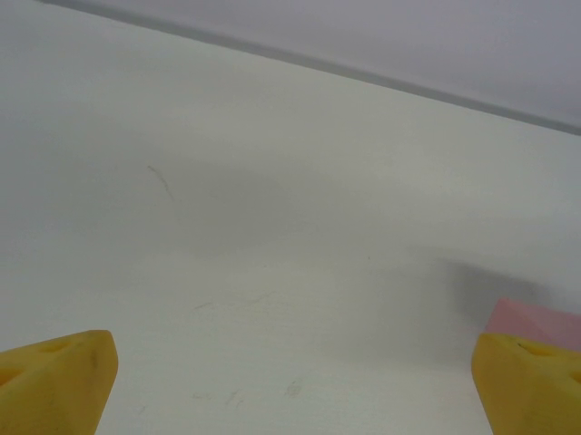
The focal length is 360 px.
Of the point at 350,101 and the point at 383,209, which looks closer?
the point at 383,209

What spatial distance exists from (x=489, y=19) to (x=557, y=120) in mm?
242

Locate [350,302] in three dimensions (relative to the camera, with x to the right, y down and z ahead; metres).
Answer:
(0.059, 0.079, 0.331)

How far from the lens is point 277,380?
28.6 centimetres

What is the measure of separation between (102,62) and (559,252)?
573 millimetres

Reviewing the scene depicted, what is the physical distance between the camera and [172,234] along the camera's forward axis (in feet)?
1.052

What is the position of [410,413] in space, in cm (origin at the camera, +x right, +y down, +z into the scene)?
(10.4, 16.6, 29.8)

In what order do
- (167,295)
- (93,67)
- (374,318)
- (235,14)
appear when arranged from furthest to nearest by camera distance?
(235,14)
(93,67)
(374,318)
(167,295)

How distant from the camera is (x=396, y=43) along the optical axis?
1.527 feet

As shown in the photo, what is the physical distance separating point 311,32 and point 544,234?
38.4 cm

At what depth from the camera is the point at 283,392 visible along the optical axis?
28.2 cm

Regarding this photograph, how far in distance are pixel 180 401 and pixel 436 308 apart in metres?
0.247

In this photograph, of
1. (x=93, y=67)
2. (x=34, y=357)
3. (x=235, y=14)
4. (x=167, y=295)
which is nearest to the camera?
(x=34, y=357)

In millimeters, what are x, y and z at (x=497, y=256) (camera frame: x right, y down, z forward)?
(236, 44, 396)

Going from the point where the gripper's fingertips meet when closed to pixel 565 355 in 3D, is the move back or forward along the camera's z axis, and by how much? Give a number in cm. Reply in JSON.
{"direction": "back", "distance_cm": 1.8}

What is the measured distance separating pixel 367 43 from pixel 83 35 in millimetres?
346

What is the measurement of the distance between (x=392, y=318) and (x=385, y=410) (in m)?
0.078

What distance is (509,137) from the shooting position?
497 millimetres

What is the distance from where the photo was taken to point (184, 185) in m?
0.345

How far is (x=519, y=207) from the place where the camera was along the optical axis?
1.441ft

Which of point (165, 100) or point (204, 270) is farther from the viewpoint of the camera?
point (165, 100)

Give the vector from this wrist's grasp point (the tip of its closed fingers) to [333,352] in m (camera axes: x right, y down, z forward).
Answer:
(0.038, 0.082, 0.213)

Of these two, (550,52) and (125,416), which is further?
(550,52)

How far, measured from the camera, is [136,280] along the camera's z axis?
0.968 ft

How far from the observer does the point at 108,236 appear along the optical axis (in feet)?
1.004

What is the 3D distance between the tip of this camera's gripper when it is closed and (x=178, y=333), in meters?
0.219

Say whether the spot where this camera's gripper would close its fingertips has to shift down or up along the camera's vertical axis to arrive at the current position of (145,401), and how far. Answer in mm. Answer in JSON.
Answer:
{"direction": "down", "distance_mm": 100}
